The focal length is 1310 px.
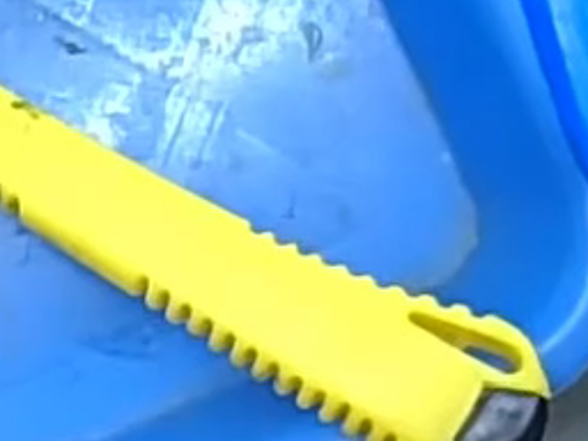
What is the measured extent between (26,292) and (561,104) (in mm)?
92

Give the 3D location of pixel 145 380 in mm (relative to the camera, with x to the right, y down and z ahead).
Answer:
(-24, 26, 217)

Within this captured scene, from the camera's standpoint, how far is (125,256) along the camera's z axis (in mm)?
196

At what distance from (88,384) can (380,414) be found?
2.19 inches

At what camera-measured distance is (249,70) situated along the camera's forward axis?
8.89 inches

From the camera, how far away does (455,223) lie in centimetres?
22.4

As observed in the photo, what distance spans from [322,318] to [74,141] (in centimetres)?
4.8

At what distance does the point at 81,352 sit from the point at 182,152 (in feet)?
0.123

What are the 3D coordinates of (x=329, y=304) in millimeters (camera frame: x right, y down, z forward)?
(5, 12, 193)

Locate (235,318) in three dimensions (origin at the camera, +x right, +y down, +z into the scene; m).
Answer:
(-0.009, 0.014, 0.193)

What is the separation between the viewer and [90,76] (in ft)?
0.728

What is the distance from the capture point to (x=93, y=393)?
0.715 ft

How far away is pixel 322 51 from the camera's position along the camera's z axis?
0.745 ft

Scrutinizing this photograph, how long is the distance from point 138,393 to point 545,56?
85 mm

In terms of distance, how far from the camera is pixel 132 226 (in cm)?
19.8

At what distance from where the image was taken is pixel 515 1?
0.202 metres

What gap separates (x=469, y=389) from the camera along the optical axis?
0.186m
